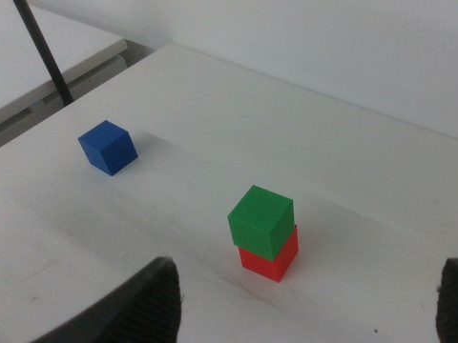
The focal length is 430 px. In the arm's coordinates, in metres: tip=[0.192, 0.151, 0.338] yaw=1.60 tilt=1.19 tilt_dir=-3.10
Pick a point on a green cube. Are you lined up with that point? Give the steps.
Green cube: pixel (261, 217)
Spot straight below the gripper: below the picture
Gap right in the picture ≈ -0.041 m
Gap up in the picture ≈ 0.228 m
Picture right, in the arm's axes = (cos(yaw), sin(yaw)) = (cos(1.60), sin(1.60)) = (-0.029, 1.000)
Picture up, in the arm's axes = (-sin(yaw), cos(yaw)) = (-1.000, -0.029)
Move = gap right · picture right + gap up · picture up = -0.041 · (-0.029, 1.000) + 0.228 · (-1.000, -0.029) = (-0.227, -0.048) m
Goal = tip + move = (0.192, 0.151) + (-0.227, -0.048) = (-0.035, 0.103) m
Length of the move = √((-0.227)² + (-0.048)²) = 0.232 m
Lined up (within 0.02 m)? 0.232 ≥ 0.02, so no
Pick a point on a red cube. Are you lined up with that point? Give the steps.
Red cube: pixel (276, 268)
Spot straight below the gripper: below the picture
Gap right in the picture ≈ -0.030 m
Gap up in the picture ≈ 0.217 m
Picture right, in the arm's axes = (cos(yaw), sin(yaw)) = (cos(1.60), sin(1.60)) = (-0.029, 1.000)
Picture up, in the arm's axes = (-sin(yaw), cos(yaw)) = (-1.000, -0.029)
Move = gap right · picture right + gap up · picture up = -0.030 · (-0.029, 1.000) + 0.217 · (-1.000, -0.029) = (-0.216, -0.036) m
Goal = tip + move = (0.192, 0.151) + (-0.216, -0.036) = (-0.024, 0.115) m
Length of the move = √((-0.216)² + (-0.036)²) = 0.219 m
Lined up (within 0.02 m)? 0.219 ≥ 0.02, so no
